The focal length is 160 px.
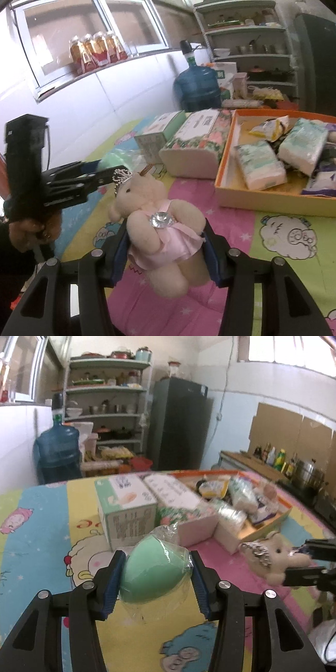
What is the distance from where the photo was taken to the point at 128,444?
1973 mm

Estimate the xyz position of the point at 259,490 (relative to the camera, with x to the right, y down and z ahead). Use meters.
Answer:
(0.243, -0.037, 0.373)

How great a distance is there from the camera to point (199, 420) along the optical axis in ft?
6.280

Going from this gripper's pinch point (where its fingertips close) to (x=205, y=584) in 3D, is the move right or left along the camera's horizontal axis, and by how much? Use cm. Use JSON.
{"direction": "right", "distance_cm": 2.9}

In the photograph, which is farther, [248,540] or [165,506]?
[248,540]

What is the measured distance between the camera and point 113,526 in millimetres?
174

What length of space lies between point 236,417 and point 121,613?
210.0cm

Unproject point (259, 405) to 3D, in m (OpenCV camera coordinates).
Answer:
(1.016, -1.080, 1.279)

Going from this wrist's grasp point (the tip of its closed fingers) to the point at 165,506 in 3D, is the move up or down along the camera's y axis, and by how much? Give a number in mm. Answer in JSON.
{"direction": "up", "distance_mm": 39}

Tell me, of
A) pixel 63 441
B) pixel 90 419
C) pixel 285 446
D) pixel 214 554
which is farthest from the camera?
pixel 90 419

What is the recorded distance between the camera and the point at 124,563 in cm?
10.1

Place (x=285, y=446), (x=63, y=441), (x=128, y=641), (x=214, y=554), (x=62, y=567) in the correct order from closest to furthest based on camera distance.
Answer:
(x=128, y=641) < (x=62, y=567) < (x=214, y=554) < (x=63, y=441) < (x=285, y=446)

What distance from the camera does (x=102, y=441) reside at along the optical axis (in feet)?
5.604

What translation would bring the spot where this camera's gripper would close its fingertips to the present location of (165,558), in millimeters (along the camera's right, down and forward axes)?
(7, -7, -31)

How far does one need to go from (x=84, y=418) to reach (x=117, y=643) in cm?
214.2

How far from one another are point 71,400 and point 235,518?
2.218m

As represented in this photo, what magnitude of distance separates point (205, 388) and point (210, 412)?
16.27 inches

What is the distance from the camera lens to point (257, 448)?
144.1cm

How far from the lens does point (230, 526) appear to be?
24.7 centimetres

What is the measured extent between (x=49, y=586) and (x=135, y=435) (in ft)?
6.742

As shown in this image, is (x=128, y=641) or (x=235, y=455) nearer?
(x=128, y=641)

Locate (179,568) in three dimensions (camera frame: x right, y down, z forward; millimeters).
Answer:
(8, 42, 98)

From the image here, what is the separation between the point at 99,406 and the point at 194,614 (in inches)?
83.90

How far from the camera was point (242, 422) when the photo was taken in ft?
5.126

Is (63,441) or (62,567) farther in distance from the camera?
(63,441)

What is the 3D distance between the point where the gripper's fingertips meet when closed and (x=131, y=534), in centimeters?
7.7

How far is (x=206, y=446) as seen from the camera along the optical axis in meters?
2.202
